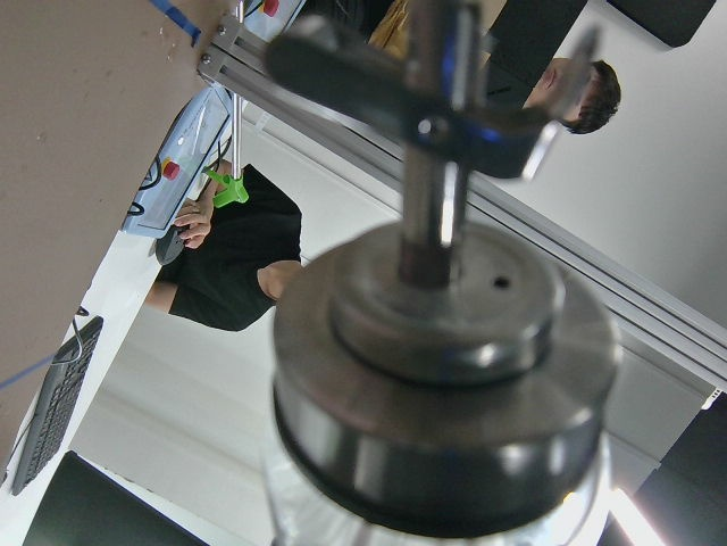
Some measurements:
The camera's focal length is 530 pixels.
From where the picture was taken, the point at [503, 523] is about 13.4 cm away.
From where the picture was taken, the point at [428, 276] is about 14.2 cm away.
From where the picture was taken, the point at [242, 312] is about 158.5 cm away.
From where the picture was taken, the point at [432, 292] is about 14.1 cm away.
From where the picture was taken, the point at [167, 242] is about 109.0 cm away.
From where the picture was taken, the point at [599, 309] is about 15.9 cm away.
